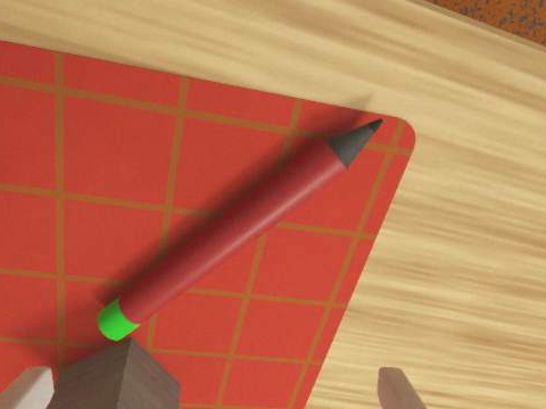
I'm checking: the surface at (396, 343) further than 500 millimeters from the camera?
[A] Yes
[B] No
[B] No
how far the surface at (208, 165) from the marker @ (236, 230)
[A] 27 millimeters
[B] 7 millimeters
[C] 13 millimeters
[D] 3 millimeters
[A] 27 millimeters
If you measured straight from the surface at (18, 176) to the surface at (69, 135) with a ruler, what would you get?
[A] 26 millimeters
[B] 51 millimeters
[A] 26 millimeters
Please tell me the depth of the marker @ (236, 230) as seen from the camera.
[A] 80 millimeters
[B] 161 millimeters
[B] 161 millimeters
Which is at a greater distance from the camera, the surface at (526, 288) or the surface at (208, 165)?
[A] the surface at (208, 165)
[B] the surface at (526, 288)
[B] the surface at (526, 288)
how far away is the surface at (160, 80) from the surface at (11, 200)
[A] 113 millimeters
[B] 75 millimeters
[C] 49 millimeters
[B] 75 millimeters
